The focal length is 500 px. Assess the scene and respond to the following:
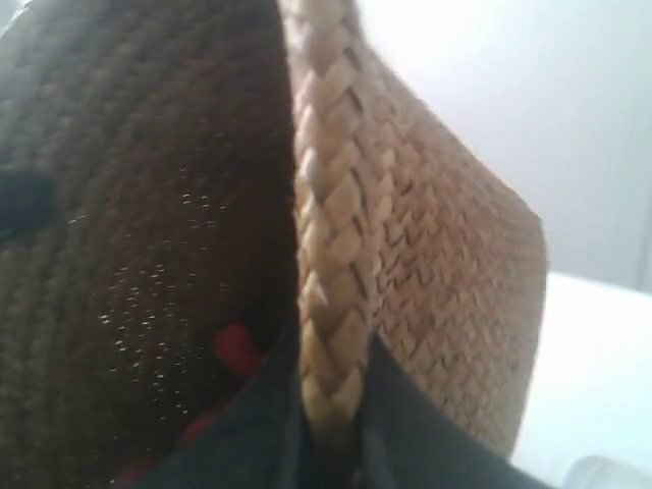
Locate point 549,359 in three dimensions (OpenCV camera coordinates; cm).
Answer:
(24.5, 14.8, 55.1)

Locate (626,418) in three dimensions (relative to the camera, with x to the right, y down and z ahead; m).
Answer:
(0.284, 0.184, 0.477)

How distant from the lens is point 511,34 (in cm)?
77.7

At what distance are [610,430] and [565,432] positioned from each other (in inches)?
1.58

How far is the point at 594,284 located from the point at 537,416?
234 millimetres

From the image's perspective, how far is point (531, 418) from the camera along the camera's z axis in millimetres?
490

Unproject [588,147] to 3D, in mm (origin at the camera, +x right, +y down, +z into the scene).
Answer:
(385, -111, 739)

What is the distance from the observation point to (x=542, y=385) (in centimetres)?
52.1

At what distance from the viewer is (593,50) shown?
0.70 m

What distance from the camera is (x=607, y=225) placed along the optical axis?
0.74 metres

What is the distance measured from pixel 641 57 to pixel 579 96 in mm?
90

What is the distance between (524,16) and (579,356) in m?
0.51

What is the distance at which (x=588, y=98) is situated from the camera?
72.1cm

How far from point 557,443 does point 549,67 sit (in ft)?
1.74

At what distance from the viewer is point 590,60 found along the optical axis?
70.3cm

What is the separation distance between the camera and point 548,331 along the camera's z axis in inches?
23.06

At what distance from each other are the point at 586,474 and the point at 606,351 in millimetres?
158

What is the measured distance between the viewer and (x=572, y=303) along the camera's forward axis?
0.62 m
